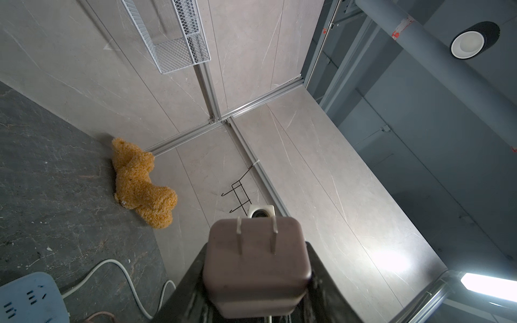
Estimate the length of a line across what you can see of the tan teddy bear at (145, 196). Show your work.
Real size ≈ 31.6 cm
Edges: (112, 140), (164, 227)
Size in the image = √((164 - 112)² + (227 - 140)²) = 101 px
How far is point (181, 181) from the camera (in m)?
0.81
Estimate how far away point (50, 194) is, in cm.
35.4
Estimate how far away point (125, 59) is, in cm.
48.3
